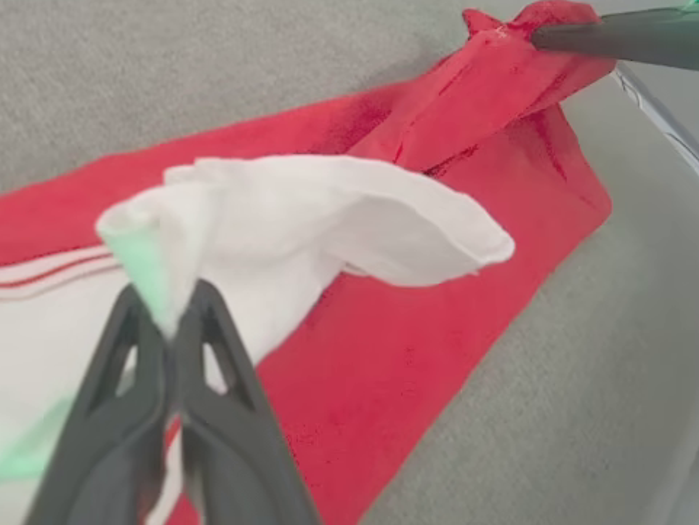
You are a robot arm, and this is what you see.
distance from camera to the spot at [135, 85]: 11 inches
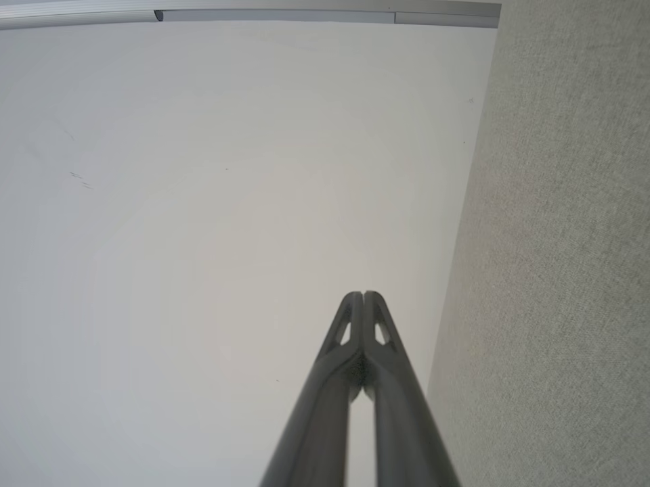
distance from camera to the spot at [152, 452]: 29 inches
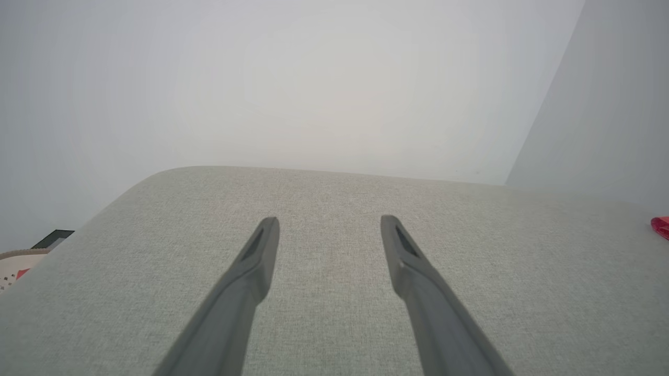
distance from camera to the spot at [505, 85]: 25 inches
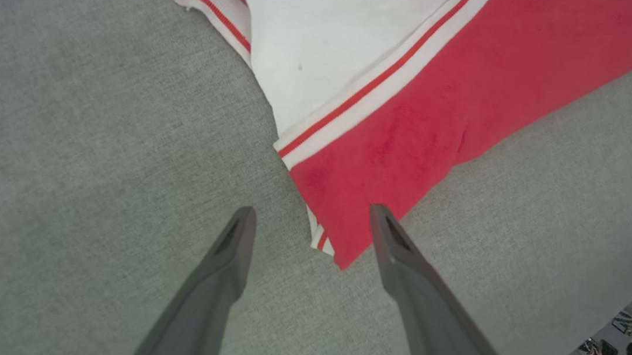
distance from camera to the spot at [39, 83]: 6 inches
